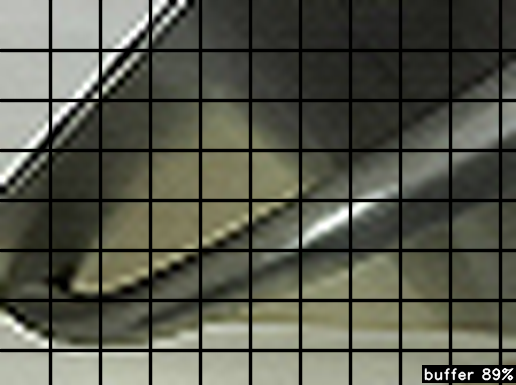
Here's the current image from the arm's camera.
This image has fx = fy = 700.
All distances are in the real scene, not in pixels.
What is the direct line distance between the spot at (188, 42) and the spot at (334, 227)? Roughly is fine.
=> 7cm
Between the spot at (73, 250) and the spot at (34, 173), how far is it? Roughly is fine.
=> 10cm
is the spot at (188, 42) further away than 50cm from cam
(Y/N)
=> N
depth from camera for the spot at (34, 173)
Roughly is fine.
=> 28cm
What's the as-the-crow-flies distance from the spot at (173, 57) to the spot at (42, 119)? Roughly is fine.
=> 5cm
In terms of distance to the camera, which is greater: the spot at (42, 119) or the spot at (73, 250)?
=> the spot at (73, 250)
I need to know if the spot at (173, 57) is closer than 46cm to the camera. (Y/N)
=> Y
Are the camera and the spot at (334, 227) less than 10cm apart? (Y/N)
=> N
